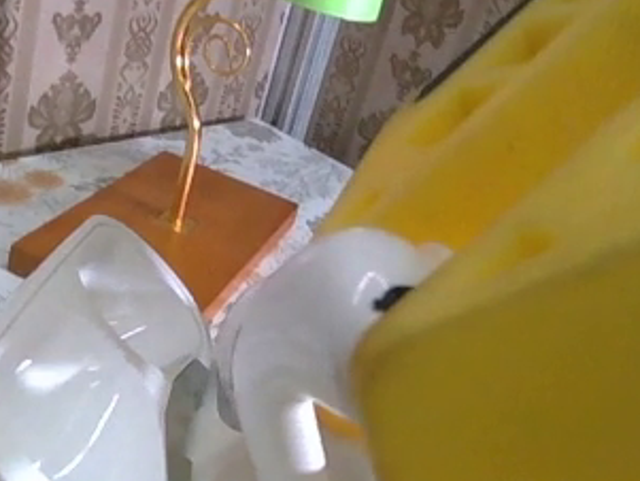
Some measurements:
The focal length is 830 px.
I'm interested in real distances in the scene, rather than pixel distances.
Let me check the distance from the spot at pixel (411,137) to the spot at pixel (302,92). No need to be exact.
0.79 m
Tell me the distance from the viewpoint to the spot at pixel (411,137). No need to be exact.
0.09 m
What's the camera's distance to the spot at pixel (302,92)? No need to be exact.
0.87 m
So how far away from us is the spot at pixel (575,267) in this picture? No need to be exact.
0.05 m
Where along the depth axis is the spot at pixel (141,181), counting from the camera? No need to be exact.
0.61 m
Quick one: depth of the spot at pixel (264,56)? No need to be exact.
0.85 m
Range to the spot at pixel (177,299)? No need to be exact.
0.10 m
